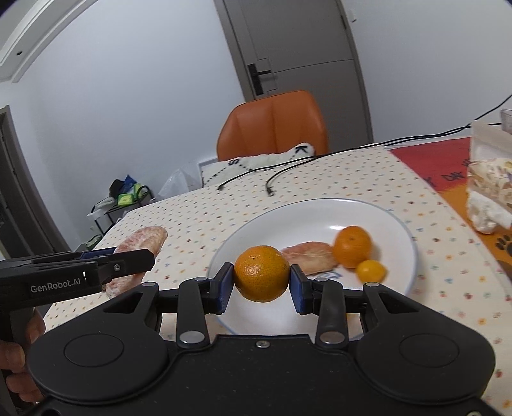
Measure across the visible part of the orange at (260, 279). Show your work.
True span ≈ 3.3 cm
Edge pixels: (260, 301), (262, 245)
Span in pixels = √((262 - 260)² + (301 - 245)²) = 56 px
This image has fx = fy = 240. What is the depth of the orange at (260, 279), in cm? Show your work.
Distance from the camera = focal length · true span / span in pixels = 240 · 3.3 / 56 = 14.1 cm
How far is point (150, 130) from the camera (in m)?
1.692
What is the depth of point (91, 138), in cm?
168.6
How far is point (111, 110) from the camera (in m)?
1.589
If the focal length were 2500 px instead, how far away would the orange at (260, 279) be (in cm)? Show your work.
Distance from the camera = focal length · true span / span in pixels = 2500 · 3.3 / 56 = 147.3 cm
